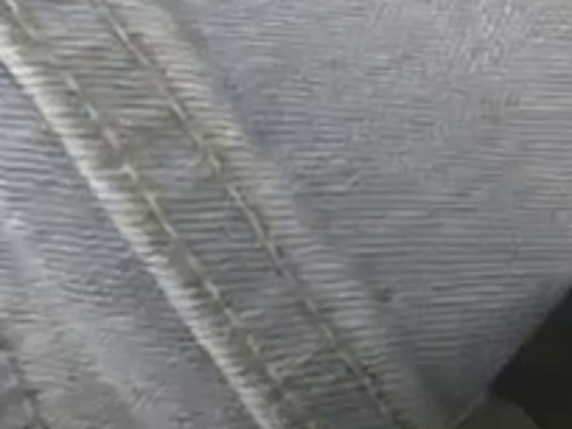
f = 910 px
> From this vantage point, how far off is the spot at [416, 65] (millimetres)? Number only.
108
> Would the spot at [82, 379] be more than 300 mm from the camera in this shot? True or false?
False.
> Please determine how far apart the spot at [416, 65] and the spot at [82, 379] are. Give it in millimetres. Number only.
52
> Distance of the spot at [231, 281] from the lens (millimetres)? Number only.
110
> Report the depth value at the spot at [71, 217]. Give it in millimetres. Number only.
110
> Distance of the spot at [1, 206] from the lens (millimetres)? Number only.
112
